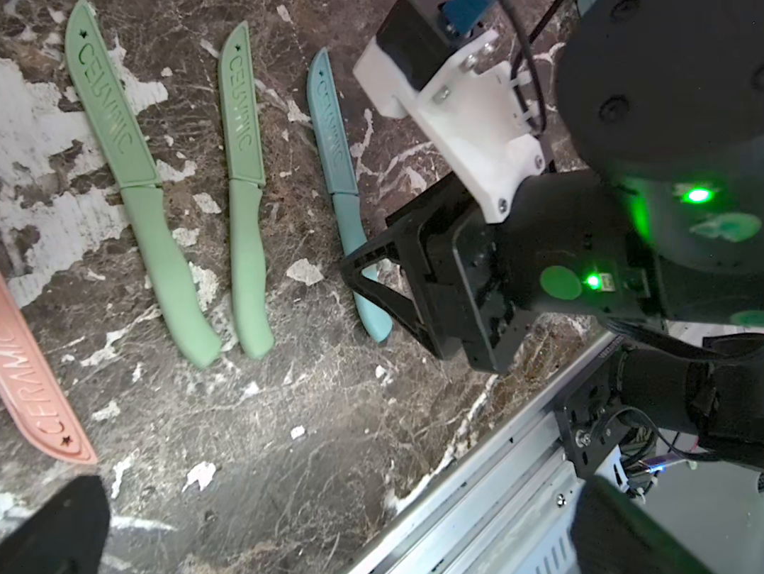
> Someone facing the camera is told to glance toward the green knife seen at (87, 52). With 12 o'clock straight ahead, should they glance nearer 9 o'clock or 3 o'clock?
3 o'clock
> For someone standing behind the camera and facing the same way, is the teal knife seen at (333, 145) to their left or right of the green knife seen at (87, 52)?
right
